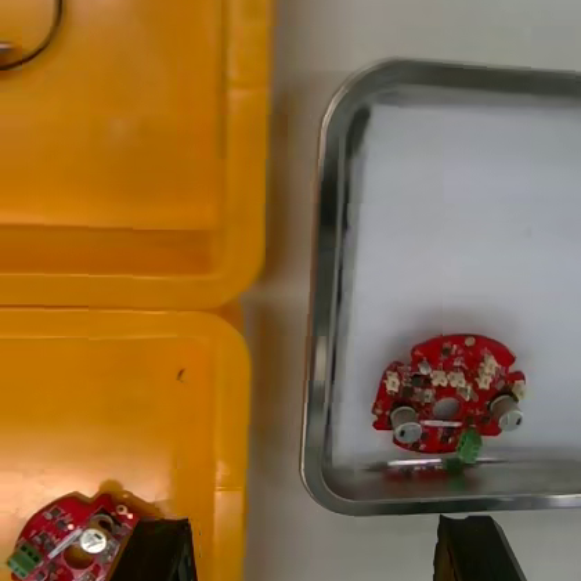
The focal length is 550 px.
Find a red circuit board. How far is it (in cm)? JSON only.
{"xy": [473, 372], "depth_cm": 32.3}
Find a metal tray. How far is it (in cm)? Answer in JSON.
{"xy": [511, 477], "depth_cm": 35.2}
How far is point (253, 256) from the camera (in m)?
0.233
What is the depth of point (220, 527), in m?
0.274
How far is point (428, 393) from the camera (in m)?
0.325
